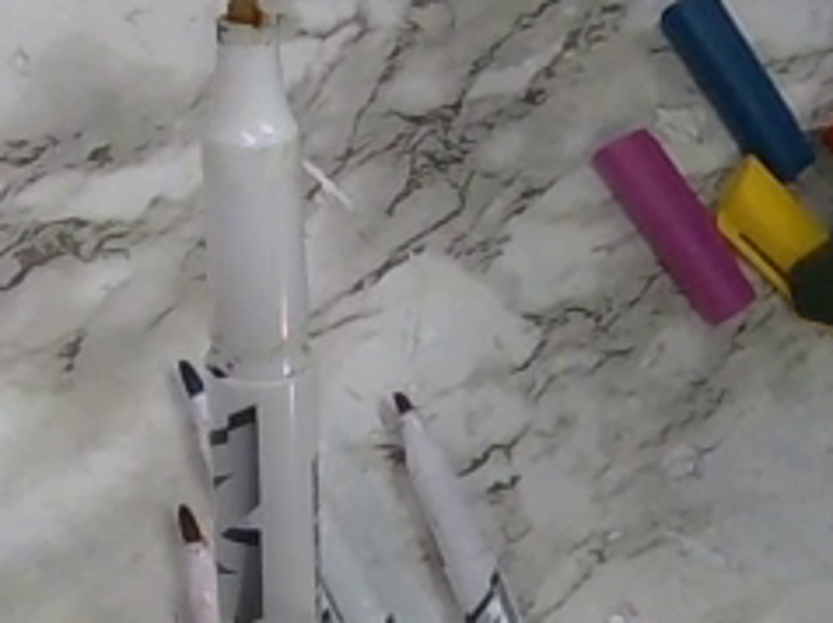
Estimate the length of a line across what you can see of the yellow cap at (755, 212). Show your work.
True size ≈ 2.1 cm
Opposite edges: (729, 186), (801, 258)
Size in pixels = √((801 − 729)² + (258 − 186)²) = 102 px
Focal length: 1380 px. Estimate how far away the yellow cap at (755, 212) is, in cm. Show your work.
Distance = focal length × true size / size in pixels = 1380 × 2.1 / 102 = 28.4 cm
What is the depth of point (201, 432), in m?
0.244
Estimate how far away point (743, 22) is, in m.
0.281
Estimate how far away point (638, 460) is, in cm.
27.2
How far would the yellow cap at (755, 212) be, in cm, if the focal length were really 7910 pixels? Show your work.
Distance = focal length × true size / size in pixels = 7910 × 2.1 / 102 = 162.9 cm
